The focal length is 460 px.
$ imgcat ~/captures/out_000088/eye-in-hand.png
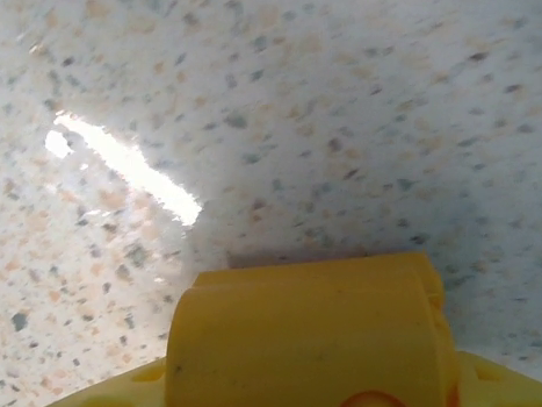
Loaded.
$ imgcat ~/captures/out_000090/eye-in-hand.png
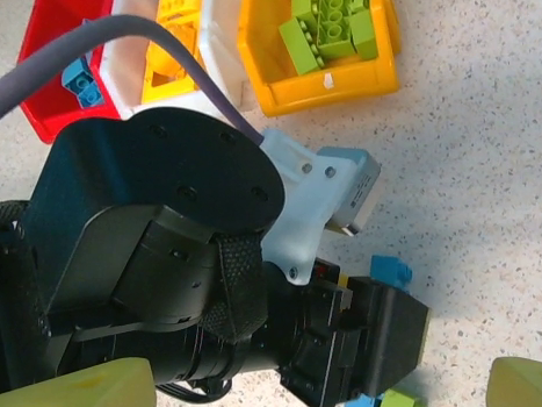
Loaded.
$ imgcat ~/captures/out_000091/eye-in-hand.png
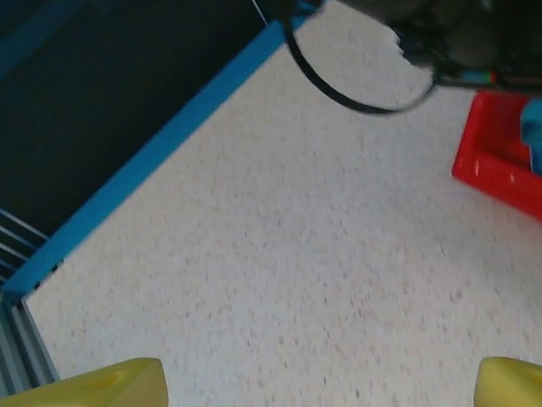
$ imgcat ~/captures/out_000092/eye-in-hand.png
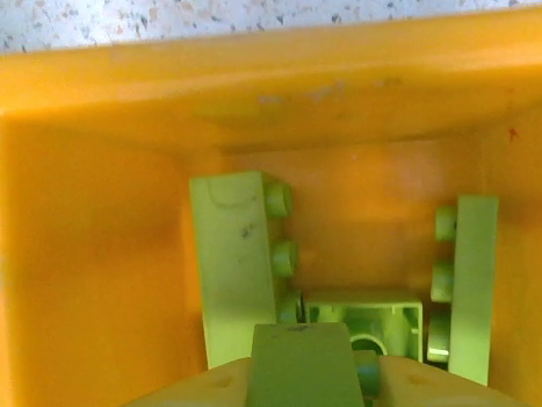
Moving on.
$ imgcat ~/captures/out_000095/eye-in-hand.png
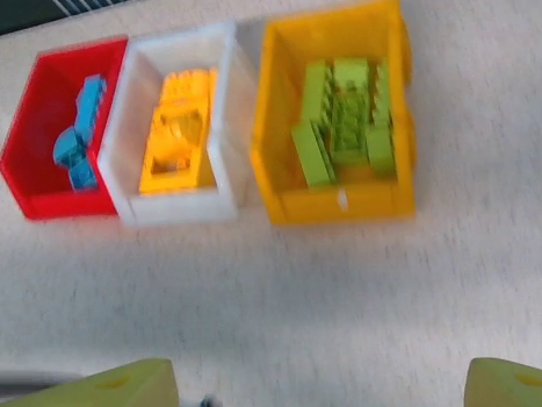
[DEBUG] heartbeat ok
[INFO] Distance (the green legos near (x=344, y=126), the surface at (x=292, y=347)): 0.195 metres
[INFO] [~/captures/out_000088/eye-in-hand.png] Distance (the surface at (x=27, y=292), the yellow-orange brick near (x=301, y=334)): 0.074 metres
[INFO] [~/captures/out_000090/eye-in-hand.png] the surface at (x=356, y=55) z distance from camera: 0.402 metres
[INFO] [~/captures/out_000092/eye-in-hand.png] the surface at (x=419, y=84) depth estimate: 0.073 metres
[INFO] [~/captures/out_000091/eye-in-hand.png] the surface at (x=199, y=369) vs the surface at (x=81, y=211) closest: The surface at (x=199, y=369)
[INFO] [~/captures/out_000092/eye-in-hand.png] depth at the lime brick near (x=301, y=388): 0.072 metres
